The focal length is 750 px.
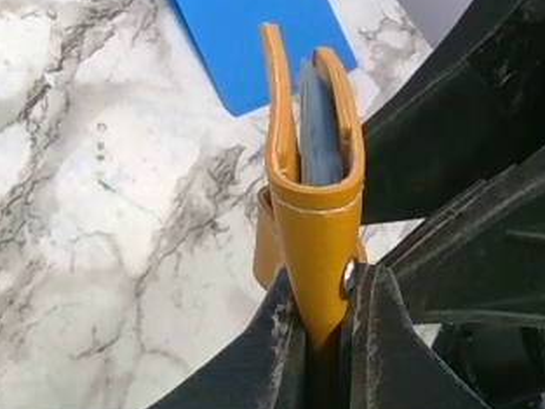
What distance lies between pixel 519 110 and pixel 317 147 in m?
0.12

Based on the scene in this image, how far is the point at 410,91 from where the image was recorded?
200 mm

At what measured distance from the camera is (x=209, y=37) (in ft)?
1.70

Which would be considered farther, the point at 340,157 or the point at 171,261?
the point at 171,261

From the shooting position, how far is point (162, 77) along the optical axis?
0.48 m

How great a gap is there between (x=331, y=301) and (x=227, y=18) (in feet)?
1.46

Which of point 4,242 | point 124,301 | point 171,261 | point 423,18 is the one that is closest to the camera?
point 4,242

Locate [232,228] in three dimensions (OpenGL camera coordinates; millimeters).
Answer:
(-23, -15, -474)

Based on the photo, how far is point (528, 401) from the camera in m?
0.54

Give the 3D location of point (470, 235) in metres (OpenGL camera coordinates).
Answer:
(0.045, -0.007, -0.165)

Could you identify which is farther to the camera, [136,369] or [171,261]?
[171,261]

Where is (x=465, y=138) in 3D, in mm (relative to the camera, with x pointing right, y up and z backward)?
(56, 19, -211)

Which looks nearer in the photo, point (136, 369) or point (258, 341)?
point (258, 341)

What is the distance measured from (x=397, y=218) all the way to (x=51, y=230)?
0.23 m

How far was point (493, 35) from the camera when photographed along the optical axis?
19.7cm

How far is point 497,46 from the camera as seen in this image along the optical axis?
199 millimetres

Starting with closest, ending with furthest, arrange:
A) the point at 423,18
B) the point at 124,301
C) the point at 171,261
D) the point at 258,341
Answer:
the point at 258,341
the point at 124,301
the point at 171,261
the point at 423,18

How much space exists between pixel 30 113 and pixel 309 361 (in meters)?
0.35

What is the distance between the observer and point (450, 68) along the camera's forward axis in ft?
0.65

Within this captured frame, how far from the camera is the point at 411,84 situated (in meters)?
0.20

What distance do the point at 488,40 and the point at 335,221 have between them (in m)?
0.11

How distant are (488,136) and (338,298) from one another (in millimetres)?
116

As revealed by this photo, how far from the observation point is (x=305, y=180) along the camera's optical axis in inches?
4.56
